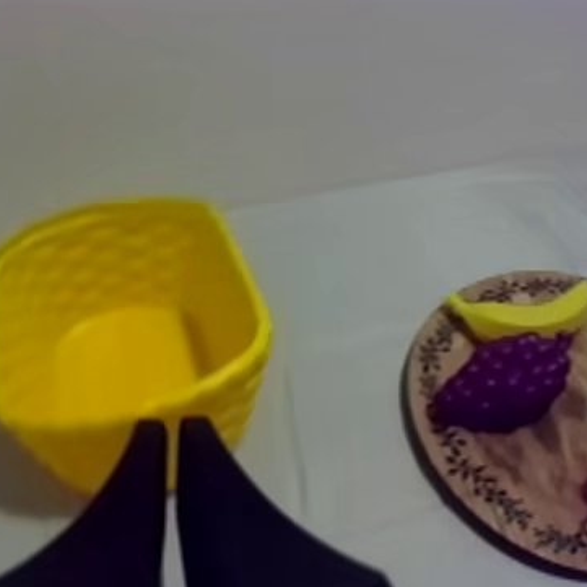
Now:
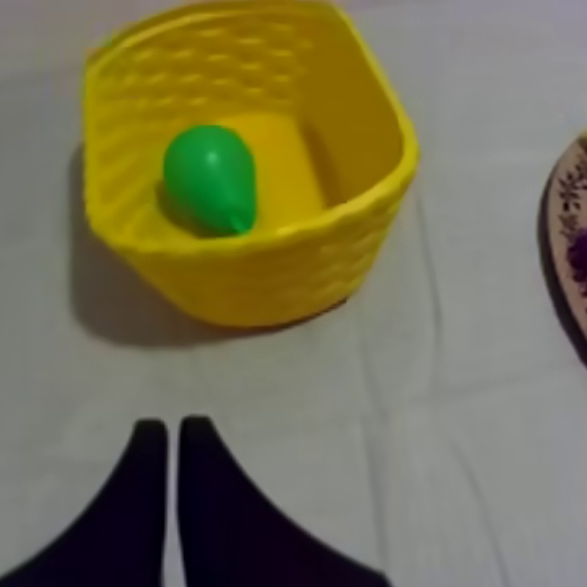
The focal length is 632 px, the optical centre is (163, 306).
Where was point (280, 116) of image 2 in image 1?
[163, 308]
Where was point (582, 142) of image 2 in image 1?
[444, 309]
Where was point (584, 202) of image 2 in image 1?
[444, 362]
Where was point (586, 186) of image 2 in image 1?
[446, 348]
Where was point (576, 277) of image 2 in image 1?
[435, 430]
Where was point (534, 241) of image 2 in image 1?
[396, 404]
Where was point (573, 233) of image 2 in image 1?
[431, 391]
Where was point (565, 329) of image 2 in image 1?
[426, 478]
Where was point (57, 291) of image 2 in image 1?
out of view
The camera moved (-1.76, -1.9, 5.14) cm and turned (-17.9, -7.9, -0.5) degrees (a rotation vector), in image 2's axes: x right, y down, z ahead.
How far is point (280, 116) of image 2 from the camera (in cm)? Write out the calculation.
In image 1: (163, 308)
Lens distortion: too large to triangulate
Depth ≈ 50.1 cm
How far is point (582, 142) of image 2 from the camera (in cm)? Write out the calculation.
In image 1: (444, 309)
Lens distortion: too large to triangulate
Depth ≈ 41.6 cm
